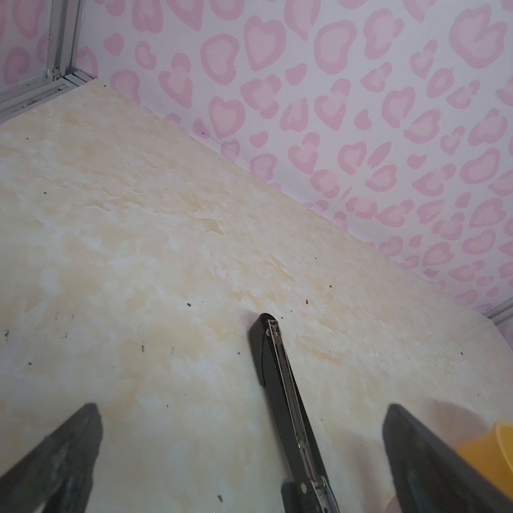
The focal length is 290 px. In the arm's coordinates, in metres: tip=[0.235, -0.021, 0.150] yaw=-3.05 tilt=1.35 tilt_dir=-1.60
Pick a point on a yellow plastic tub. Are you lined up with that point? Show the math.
Yellow plastic tub: pixel (499, 462)
Going straight down, the gripper lands at: (117, 510)
Gap right in the image ≈ 0.374 m
Gap up in the image ≈ 0.057 m
Image right, in the arm's axes = (cos(yaw), sin(yaw)) = (cos(-3.05), sin(-3.05)) = (-0.996, -0.091)
Image up, in the arm's axes = (-sin(yaw), cos(yaw)) = (0.091, -0.996)
Move = gap right * image right + gap up * image up = 0.374 * (-0.996, -0.091) + 0.057 * (0.091, -0.996) = (-0.367, -0.091) m
New position = tip + move = (0.235, -0.021) + (-0.367, -0.091) = (-0.132, -0.112) m
Distance to move = sqrt((-0.367)^2 + (-0.091)^2) = 0.378 m
Lined up (within 0.02 m)? 0.378 >= 0.02, so no
